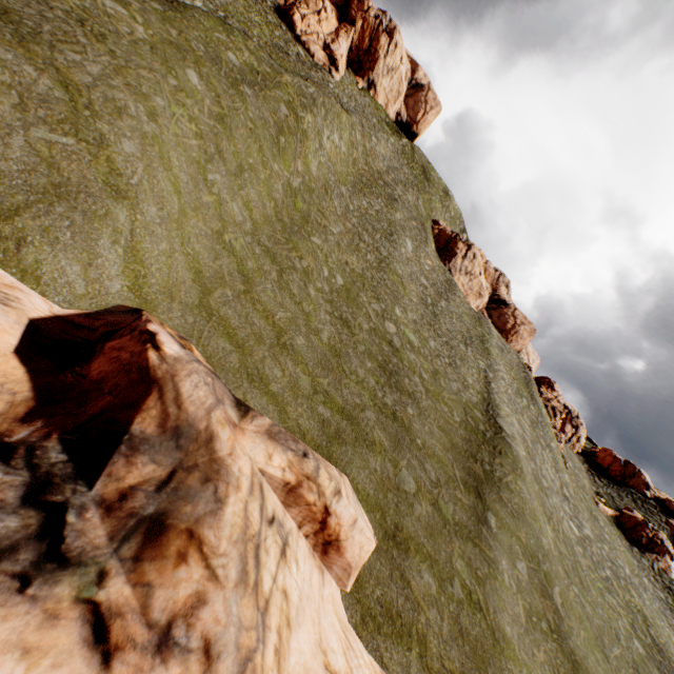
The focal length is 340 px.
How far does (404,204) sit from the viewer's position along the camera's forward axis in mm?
49031

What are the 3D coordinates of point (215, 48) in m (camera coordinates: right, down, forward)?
(-8.06, -19.08, 22.33)

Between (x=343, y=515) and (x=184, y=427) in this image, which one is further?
(x=343, y=515)

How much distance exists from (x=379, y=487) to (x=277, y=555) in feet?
26.5

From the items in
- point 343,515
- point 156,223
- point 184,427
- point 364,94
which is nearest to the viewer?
point 184,427

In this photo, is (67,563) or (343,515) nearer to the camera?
(67,563)

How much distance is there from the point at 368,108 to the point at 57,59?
56.2 metres

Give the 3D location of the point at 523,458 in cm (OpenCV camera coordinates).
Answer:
(1538, 1000, 2772)

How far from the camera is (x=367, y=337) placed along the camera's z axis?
78.5 ft

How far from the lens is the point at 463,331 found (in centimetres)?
3931

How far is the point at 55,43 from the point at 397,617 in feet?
77.2

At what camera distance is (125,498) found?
6453 millimetres

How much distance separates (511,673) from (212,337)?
17865 mm

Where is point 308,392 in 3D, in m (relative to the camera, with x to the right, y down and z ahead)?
(-1.41, 2.69, 16.41)

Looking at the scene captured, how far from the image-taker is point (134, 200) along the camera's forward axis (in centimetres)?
1184

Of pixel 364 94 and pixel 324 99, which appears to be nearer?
pixel 324 99

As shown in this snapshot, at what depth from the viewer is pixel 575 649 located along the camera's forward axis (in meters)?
17.5

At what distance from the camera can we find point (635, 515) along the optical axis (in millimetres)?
42406

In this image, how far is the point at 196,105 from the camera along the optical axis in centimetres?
1747

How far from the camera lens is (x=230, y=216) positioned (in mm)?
17969

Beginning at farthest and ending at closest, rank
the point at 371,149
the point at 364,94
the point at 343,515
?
the point at 364,94
the point at 371,149
the point at 343,515

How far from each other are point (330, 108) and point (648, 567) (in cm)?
5967

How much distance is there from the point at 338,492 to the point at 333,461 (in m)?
4.04
